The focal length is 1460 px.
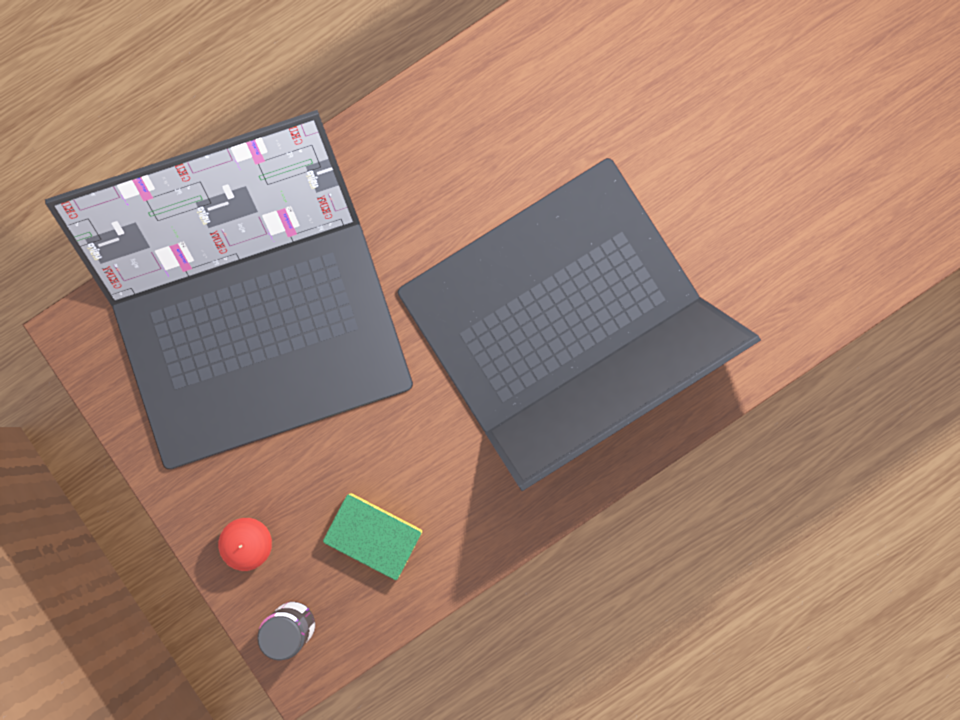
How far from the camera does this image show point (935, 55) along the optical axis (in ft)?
6.654

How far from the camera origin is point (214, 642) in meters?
2.699

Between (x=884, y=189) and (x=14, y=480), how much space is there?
4.911 feet

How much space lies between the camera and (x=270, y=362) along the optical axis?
1.997 meters

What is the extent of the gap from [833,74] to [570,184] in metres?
0.398

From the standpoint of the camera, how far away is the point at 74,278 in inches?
107.58

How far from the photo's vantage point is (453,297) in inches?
78.77

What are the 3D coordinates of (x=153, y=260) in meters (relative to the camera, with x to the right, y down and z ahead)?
(-0.436, -0.133, 1.952)

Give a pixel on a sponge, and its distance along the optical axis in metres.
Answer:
(372, 536), 1.966 metres

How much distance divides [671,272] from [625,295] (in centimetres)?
7.1

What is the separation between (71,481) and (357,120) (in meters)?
1.064

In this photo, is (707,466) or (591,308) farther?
(707,466)

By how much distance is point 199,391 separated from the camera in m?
1.995

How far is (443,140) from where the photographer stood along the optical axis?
202.3 cm

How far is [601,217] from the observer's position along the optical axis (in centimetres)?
200.6

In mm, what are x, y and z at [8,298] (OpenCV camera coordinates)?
(-881, -115, 2731)
